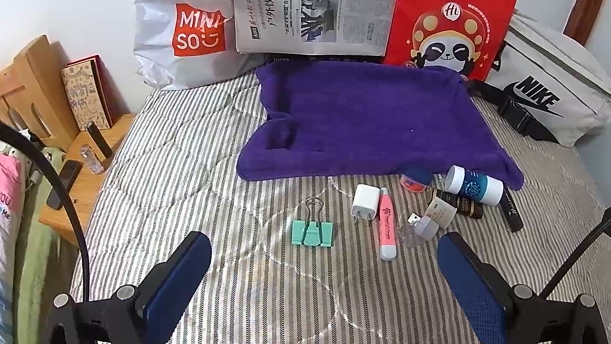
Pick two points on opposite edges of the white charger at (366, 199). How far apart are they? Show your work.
Actual size ≈ 3.7 cm
Endpoints: (362, 218), (369, 185)
Size in pixels = sqrt((369 - 362)^2 + (218 - 185)^2) = 34 px
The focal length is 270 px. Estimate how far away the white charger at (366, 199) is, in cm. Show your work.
Depth = focal length * actual size / size in pixels = 270 * 3.7 / 34 = 29.4 cm
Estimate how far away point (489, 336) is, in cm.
5.8
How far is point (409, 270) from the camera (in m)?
0.256
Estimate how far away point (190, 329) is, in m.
0.197
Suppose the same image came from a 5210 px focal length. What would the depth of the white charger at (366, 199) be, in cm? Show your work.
Depth = focal length * actual size / size in pixels = 5210 * 3.7 / 34 = 567.0 cm
